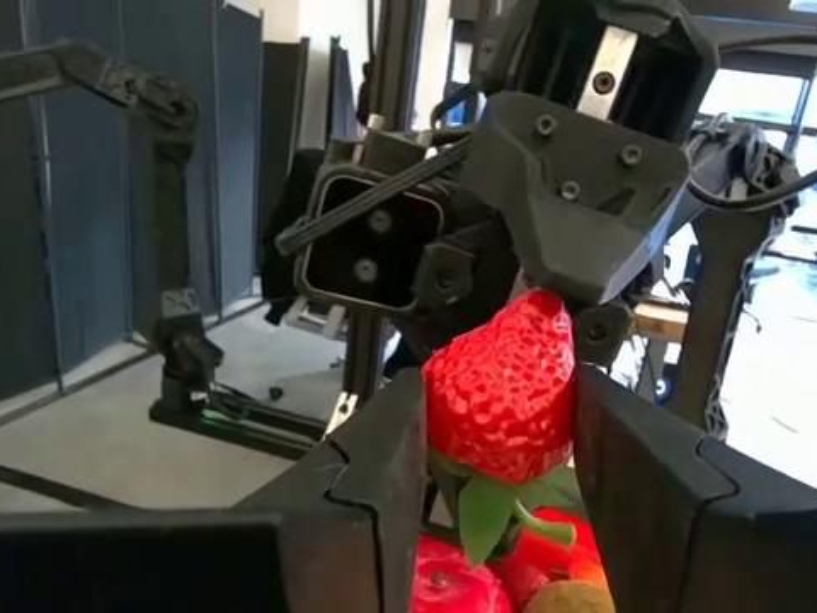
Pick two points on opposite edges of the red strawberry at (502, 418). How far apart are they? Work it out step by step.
Physical span: about 3.0 cm
Edge pixels: (494, 317), (508, 482)
Span in the image = sqrt((508 - 494)^2 + (482 - 317)^2) = 166 px
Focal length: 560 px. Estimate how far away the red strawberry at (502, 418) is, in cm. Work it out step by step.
Depth = focal length * physical span / span in the image = 560 * 3.0 / 166 = 10.1 cm
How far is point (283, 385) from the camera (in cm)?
264.3
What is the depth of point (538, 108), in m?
0.15
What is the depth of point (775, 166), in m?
0.42
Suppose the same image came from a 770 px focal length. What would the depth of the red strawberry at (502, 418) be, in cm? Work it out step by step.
Depth = focal length * physical span / span in the image = 770 * 3.0 / 166 = 13.9 cm
